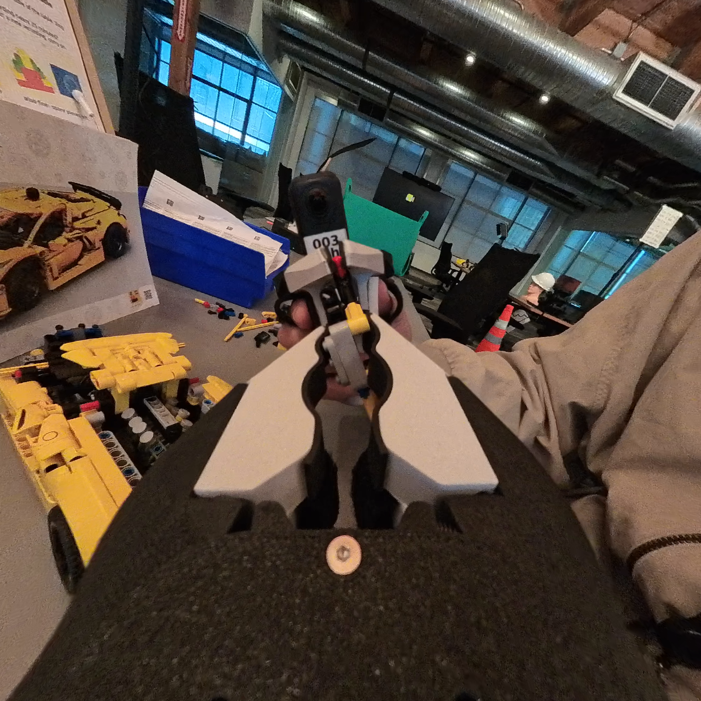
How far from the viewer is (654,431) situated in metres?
0.274

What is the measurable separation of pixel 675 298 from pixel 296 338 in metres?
0.377

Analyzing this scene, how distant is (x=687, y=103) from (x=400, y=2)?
8.883 feet

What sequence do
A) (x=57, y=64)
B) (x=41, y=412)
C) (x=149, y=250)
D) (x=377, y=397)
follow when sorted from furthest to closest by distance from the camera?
(x=149, y=250), (x=57, y=64), (x=41, y=412), (x=377, y=397)

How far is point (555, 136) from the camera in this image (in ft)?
13.784

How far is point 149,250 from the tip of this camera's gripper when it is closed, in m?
0.464

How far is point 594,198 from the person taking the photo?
4965mm

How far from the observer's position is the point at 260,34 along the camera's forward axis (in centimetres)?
438.0

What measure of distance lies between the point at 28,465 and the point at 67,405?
0.126 feet

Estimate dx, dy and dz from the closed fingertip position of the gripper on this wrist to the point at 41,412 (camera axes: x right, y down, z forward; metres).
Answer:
(-0.184, 0.052, 0.023)

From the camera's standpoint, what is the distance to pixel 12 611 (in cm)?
13.7

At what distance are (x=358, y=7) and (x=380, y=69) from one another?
26.63 inches

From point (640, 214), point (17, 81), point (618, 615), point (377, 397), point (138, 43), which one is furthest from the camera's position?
point (640, 214)

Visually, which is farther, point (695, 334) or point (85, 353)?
point (695, 334)

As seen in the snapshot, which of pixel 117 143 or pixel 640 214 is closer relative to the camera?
pixel 117 143

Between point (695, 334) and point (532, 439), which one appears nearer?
point (695, 334)

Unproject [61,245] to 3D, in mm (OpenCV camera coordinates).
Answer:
(-270, -98, 275)

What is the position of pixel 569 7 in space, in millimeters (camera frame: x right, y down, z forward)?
(2113, -3310, 2835)

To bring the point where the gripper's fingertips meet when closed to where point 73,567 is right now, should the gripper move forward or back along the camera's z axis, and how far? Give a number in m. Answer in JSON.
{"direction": "back", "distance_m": 0.021}

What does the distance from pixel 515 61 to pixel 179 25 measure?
137.65 inches

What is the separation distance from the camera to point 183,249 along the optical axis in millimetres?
459

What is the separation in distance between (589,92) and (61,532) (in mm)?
4420

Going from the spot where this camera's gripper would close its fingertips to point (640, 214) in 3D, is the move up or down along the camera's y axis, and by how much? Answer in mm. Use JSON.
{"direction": "up", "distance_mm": 2157}

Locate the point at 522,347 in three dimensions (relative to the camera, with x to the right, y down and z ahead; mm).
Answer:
(238, -5, 407)

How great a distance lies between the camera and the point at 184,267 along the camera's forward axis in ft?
1.556

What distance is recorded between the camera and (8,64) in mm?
252

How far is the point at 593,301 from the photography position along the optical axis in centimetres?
451.9
